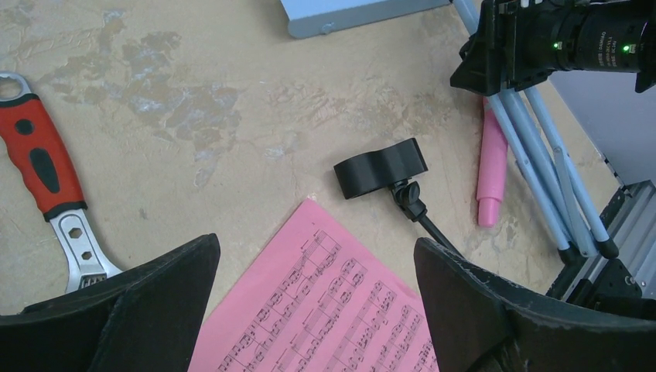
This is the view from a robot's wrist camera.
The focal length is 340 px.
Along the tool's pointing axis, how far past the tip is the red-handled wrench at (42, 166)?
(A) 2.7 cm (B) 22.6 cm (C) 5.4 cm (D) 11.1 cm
(D)
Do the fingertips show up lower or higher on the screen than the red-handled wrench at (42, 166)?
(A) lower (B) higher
(A)
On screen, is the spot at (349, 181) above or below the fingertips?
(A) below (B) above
(B)
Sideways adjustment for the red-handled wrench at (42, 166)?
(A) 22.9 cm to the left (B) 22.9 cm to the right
(A)
